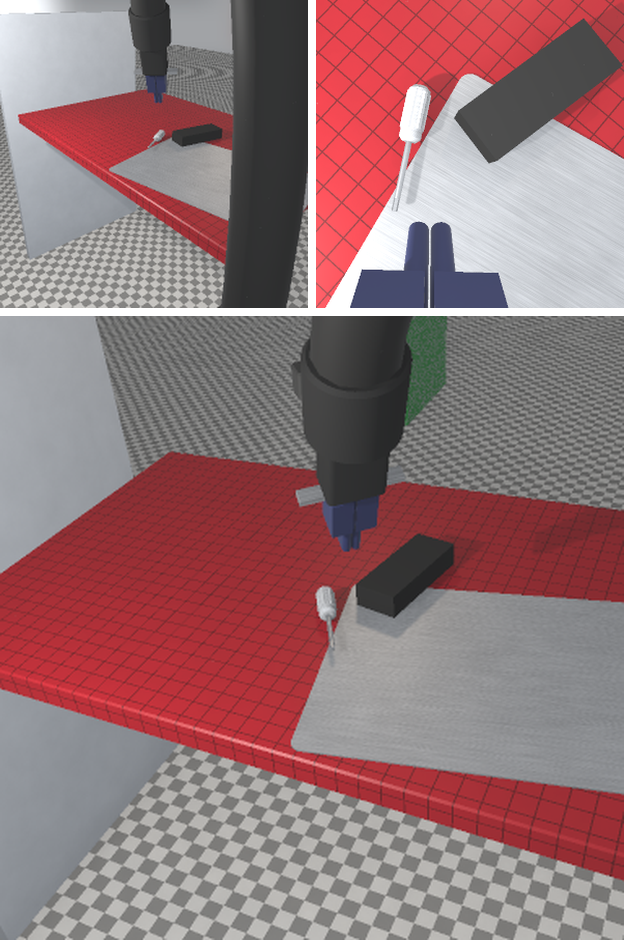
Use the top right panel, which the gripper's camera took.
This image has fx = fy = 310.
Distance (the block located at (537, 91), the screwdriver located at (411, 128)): 9.6 centimetres
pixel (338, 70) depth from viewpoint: 23.9 centimetres
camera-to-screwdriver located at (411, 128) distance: 22.6 centimetres
